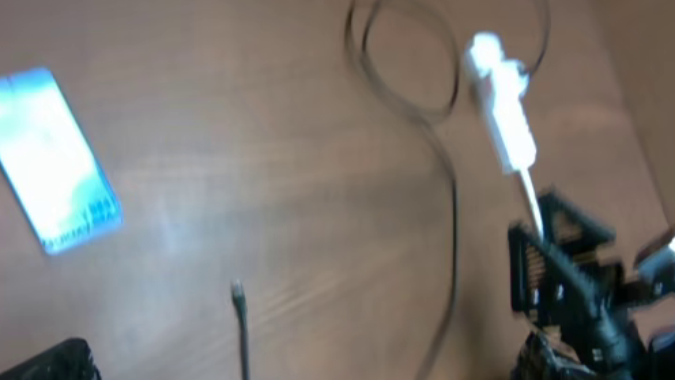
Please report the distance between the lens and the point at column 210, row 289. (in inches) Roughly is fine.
18 inches.
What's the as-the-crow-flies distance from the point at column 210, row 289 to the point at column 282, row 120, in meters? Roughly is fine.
0.22 meters.
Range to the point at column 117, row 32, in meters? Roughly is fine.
0.48 meters.
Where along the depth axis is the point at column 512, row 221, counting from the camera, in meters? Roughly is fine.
0.70 meters.
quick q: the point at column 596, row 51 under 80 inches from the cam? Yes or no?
Yes.
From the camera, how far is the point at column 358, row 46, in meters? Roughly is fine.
0.64 meters.
